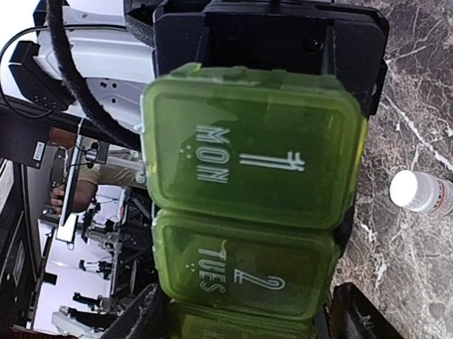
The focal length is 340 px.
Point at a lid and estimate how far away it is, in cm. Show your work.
Pixel: (244, 144)
Edge pixels: (142, 133), (360, 156)
Size in the image = sqrt((360 - 142)^2 + (156 - 133)^2) = 219 px
Actual size ≈ 4.1 cm
Distance from the camera = focal length * actual size / size in the image = 340 * 4.1 / 219 = 6.4 cm
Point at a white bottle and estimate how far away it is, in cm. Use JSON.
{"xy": [419, 192], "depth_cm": 23.2}
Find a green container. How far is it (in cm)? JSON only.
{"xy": [211, 335], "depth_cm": 8.2}
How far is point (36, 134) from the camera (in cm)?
81.9
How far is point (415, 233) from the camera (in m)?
0.283
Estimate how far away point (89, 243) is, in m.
3.260
